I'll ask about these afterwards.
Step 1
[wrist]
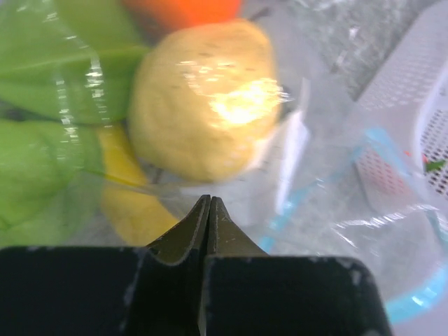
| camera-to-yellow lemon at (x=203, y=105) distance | 12 cm |
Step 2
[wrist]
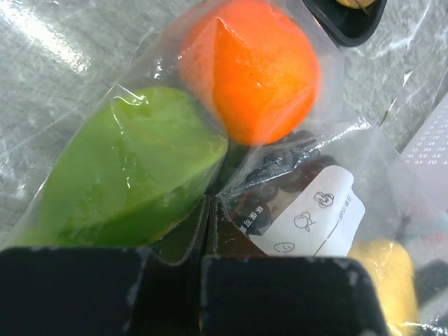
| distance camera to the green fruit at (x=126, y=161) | 12 cm |
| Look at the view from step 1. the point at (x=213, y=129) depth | 12 cm |
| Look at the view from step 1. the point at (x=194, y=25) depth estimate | 15 cm |
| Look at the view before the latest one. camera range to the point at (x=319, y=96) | 32 cm |
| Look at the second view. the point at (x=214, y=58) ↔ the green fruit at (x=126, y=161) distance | 6 cm |
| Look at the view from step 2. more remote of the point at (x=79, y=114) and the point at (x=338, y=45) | The point at (x=338, y=45) |
